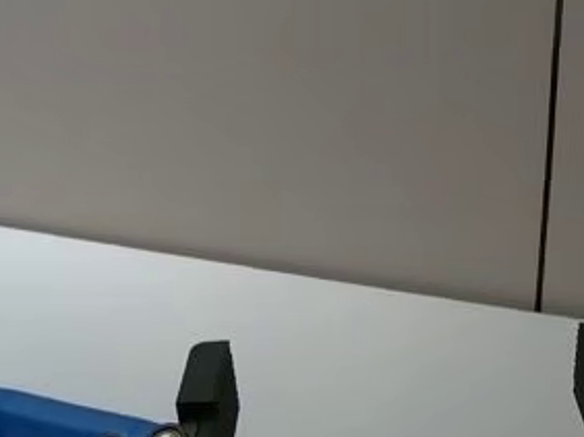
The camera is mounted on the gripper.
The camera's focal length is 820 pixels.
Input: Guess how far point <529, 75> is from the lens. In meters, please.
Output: It's 0.499 meters away.
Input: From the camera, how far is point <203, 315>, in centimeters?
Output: Depth: 60.5 centimeters.
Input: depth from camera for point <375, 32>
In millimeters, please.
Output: Maybe 530 millimeters.
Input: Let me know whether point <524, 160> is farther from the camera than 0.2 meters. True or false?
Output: True
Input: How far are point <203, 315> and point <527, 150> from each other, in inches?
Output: Close to 10.2 inches.
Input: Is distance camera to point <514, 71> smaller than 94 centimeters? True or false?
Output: True
